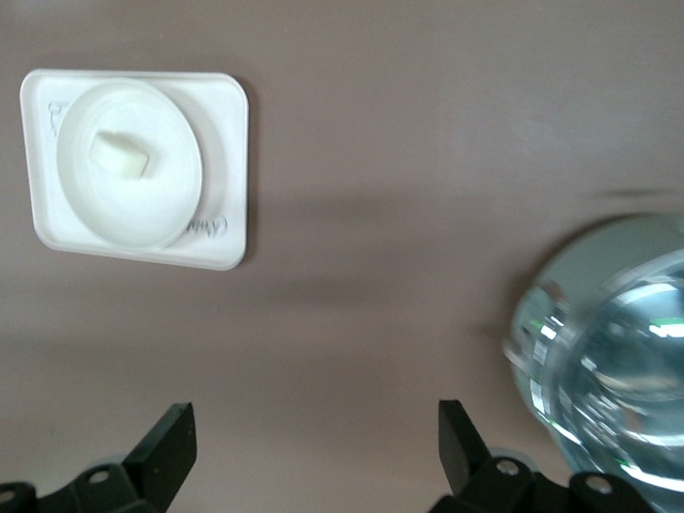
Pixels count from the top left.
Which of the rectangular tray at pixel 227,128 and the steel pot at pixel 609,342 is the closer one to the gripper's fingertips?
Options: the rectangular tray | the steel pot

the steel pot

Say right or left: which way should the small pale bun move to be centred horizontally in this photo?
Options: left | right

right

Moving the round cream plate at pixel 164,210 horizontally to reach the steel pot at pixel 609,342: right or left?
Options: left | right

right

